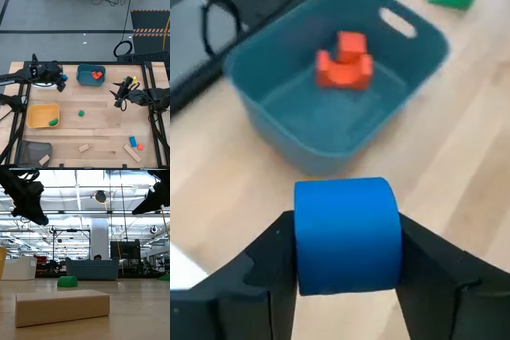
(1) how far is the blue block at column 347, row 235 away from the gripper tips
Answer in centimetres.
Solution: 3
